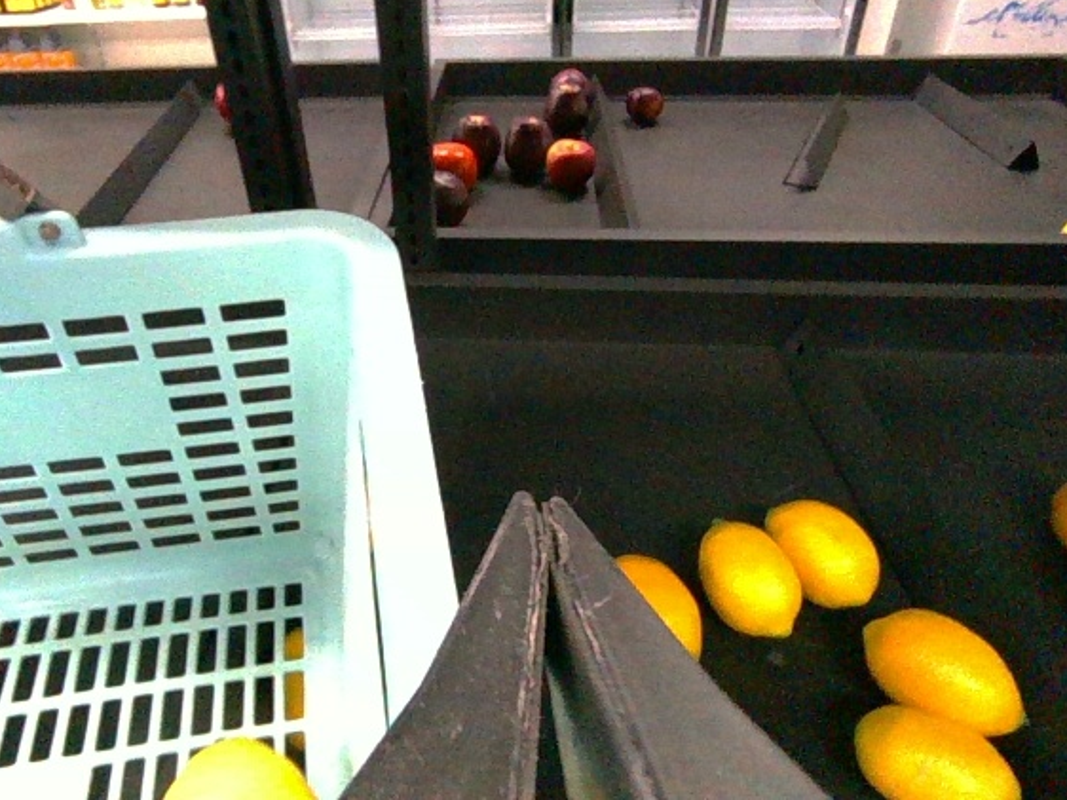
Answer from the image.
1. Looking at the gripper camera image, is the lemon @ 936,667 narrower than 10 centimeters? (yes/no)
yes
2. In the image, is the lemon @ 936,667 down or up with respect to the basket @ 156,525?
down
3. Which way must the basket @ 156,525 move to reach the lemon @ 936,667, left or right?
right
